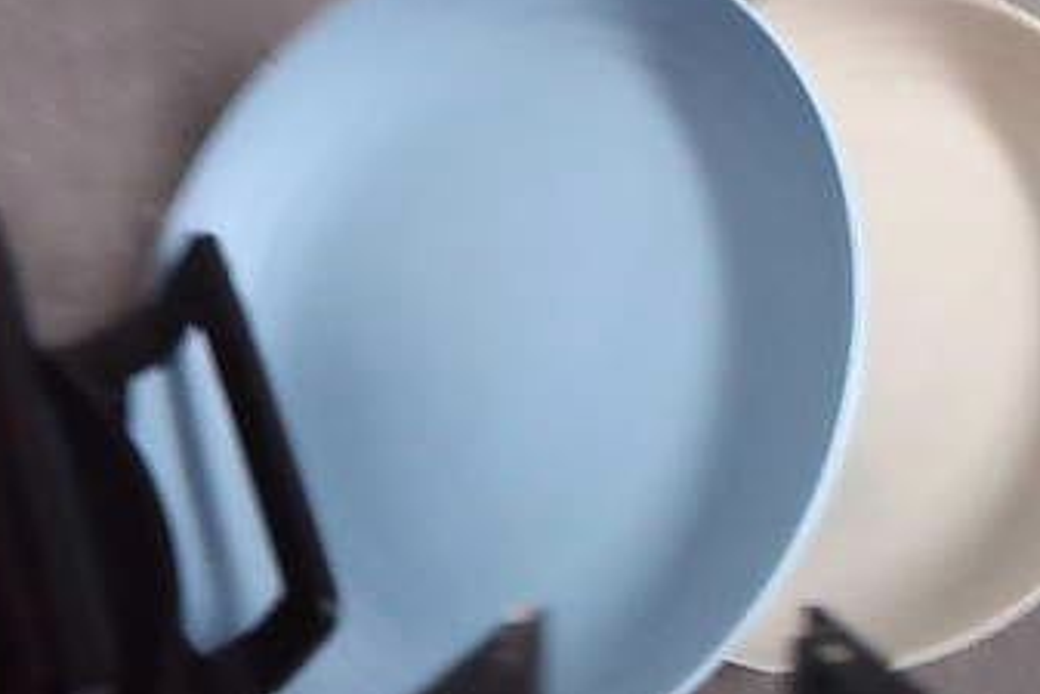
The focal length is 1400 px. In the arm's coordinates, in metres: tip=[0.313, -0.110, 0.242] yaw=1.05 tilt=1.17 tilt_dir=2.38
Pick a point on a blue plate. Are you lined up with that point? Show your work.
Blue plate: pixel (529, 214)
Where the gripper would land if lowered vertically: below the image
Gap right in the image ≈ 0.023 m
Gap up in the image ≈ 0.197 m
Image right, in the arm's axes = (cos(yaw), sin(yaw)) = (cos(1.05), sin(1.05)) = (0.498, 0.867)
Image up, in the arm's axes = (-sin(yaw), cos(yaw)) = (-0.867, 0.498)
Move = gap right * image right + gap up * image up = 0.023 * (0.498, 0.867) + 0.197 * (-0.867, 0.498) = (-0.159, 0.118) m
Goal = tip + move = (0.313, -0.110) + (-0.159, 0.118) = (0.154, 0.008) m
Distance to move = sqrt((-0.159)^2 + 0.118^2) = 0.198 m
Lined up (within 0.02 m)? 0.198 >= 0.02, so no
